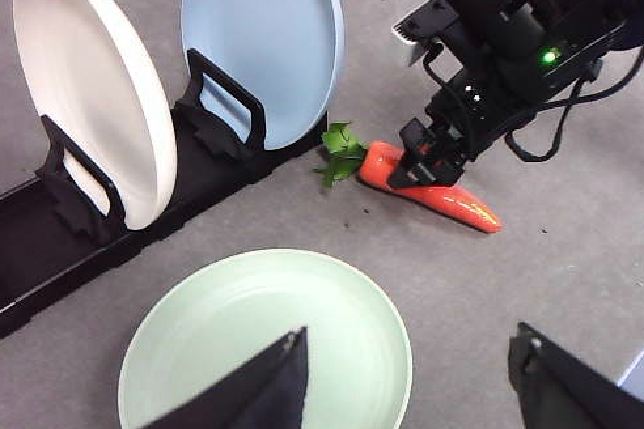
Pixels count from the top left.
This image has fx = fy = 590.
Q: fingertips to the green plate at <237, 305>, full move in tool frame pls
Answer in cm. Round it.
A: The gripper should go 14 cm to the left, 15 cm down and 31 cm forward.
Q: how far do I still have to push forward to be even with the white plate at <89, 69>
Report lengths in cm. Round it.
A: About 37 cm.
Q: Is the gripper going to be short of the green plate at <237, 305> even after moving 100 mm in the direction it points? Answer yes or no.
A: yes
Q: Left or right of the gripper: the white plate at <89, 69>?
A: Left, I think.
